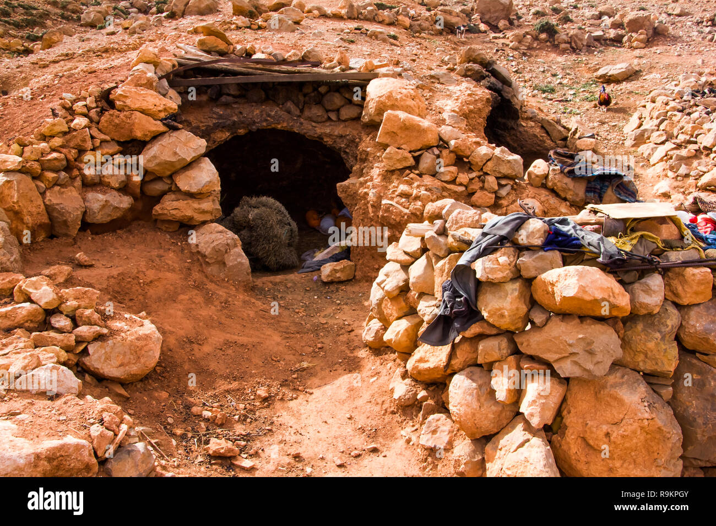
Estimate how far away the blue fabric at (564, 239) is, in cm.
322.7
